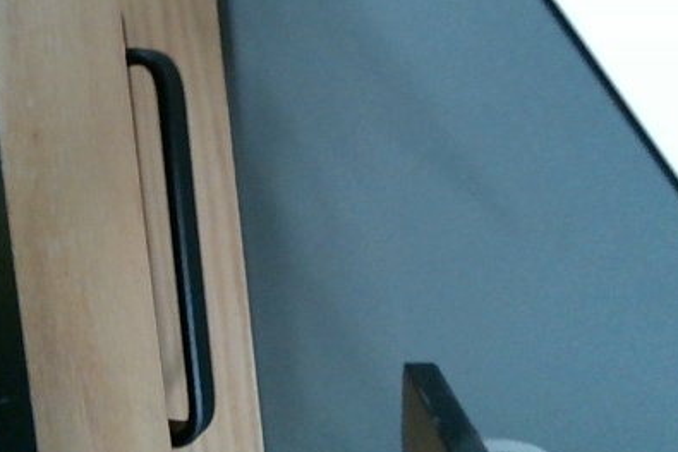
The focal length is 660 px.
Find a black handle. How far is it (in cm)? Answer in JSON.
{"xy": [160, 66], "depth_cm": 25.9}
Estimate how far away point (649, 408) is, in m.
0.320
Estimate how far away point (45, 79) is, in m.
0.197
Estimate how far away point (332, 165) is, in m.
0.373
